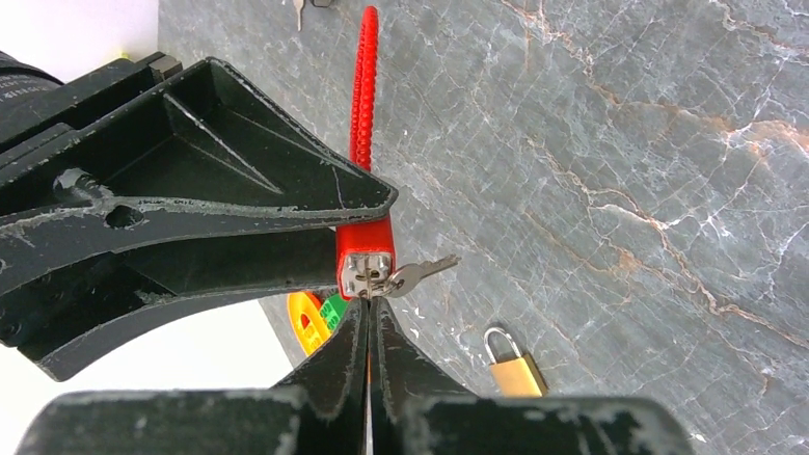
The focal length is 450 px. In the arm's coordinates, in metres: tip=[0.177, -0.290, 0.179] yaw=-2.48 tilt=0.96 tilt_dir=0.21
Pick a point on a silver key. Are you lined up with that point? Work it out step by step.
Silver key: pixel (412, 272)
Where the gripper would land if lowered straight down: (615, 189)
Offset right in the image ≈ 0.003 m
Offset up in the image ≈ 0.009 m, ignoring height (the point only appears below the landing spot because of the viewpoint)
Image right, in the arm's axes = (cos(yaw), sin(yaw)) = (cos(-2.48), sin(-2.48)) = (-0.789, -0.614)
Image up, in the arm's axes = (-sin(yaw), cos(yaw)) = (0.614, -0.789)
Move = offset right · image right + offset up · image up = 0.003 · (-0.789, -0.614) + 0.009 · (0.614, -0.789) = (0.003, -0.009) m
Goal = tip + move = (0.177, -0.290) + (0.003, -0.009) = (0.180, -0.299) m
Distance to move = √(0.003² + (-0.009)²) = 0.009 m
Lined up (within 0.02 m)? 0.009 < 0.02, so yes
